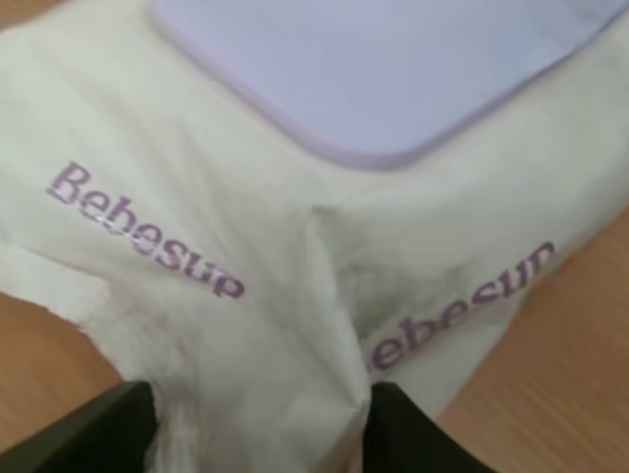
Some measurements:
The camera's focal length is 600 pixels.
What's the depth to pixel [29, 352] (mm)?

155 millimetres or so.

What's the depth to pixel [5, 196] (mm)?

148 millimetres or so.

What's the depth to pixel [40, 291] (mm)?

147 millimetres or so.

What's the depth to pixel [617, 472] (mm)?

156 millimetres or so.

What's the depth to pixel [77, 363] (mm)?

155 millimetres or so.

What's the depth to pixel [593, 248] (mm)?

189 millimetres or so.

